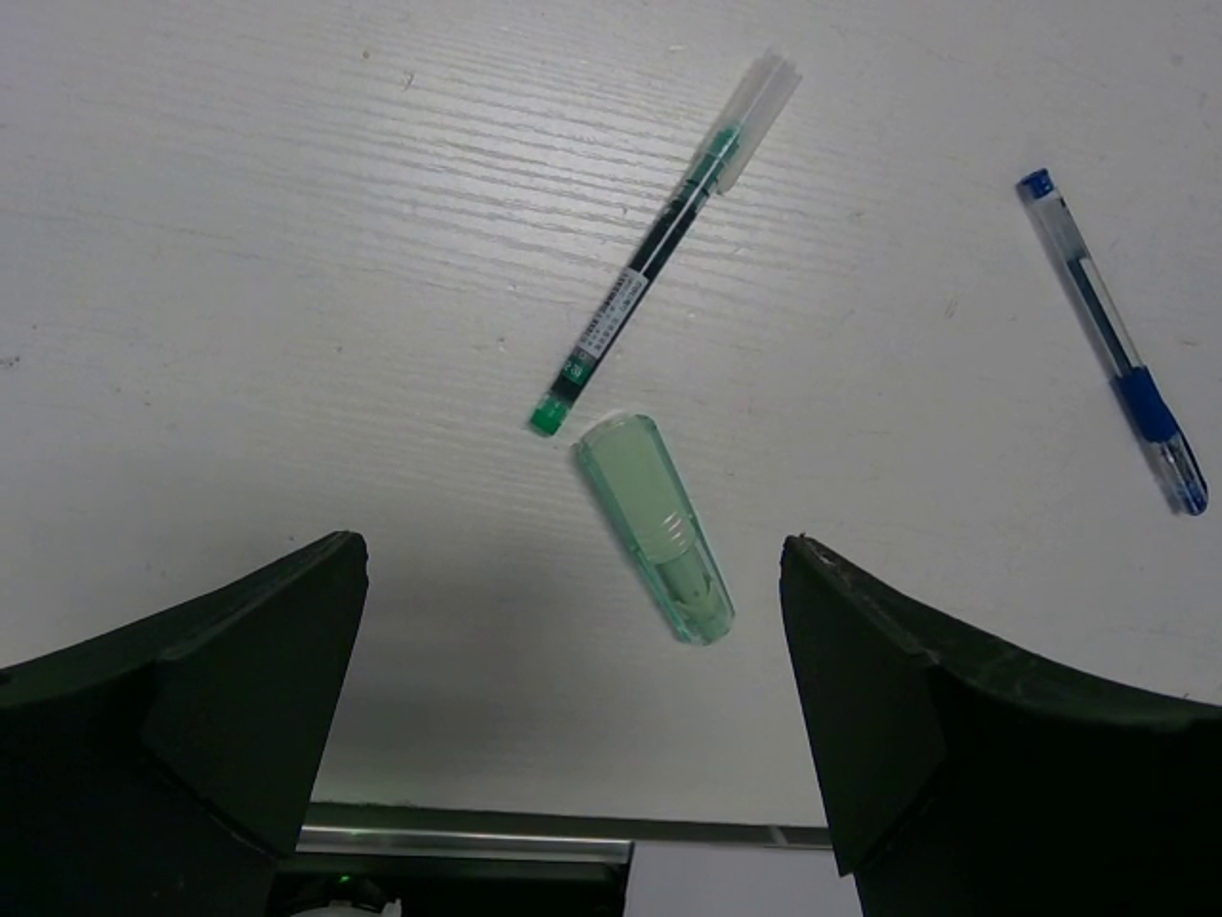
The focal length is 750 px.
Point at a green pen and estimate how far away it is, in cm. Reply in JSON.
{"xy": [770, 81], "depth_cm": 24.1}
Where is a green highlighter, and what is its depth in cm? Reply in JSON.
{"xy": [625, 463], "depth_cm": 24.2}
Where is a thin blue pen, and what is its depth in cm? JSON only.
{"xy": [1173, 459], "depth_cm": 28.6}
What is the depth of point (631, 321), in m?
0.247
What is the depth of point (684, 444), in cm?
25.7
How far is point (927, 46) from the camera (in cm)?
24.9
